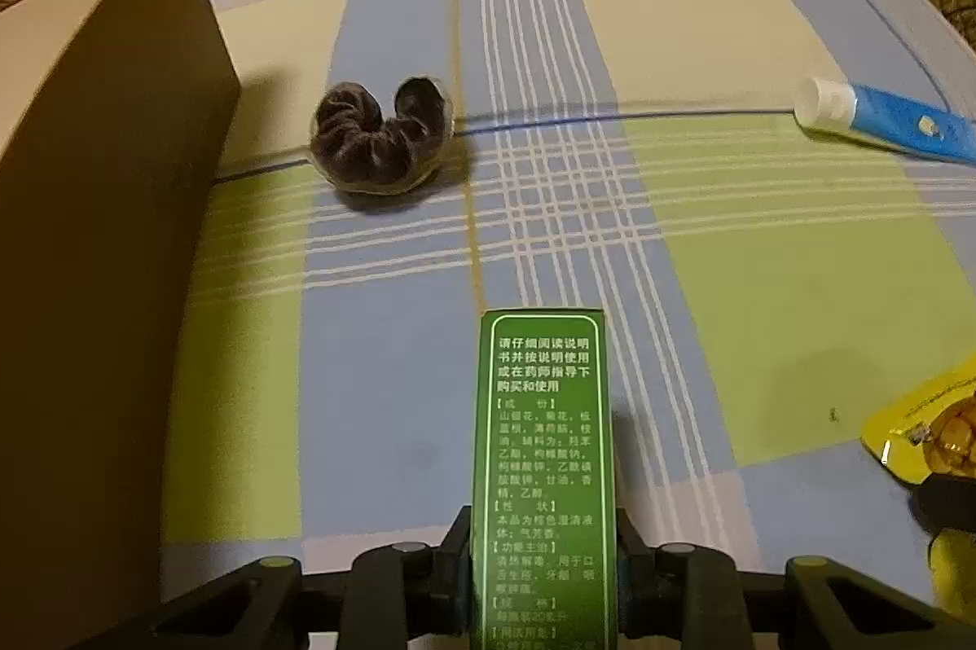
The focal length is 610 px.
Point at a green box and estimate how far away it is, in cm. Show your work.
Location: (539, 476)
Opposite edges: (472, 498), (614, 498)
Apparent size = 614 − 472 = 142 px
Actual size ≈ 2.6 cm
Depth = focal length × actual size ÷ apparent size = 610 × 2.6 ÷ 142 = 11.2 cm
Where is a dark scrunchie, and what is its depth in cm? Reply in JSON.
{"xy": [381, 137], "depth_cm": 20.8}
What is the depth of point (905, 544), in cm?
17.3
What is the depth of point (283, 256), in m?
0.220
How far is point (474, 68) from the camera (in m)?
0.269
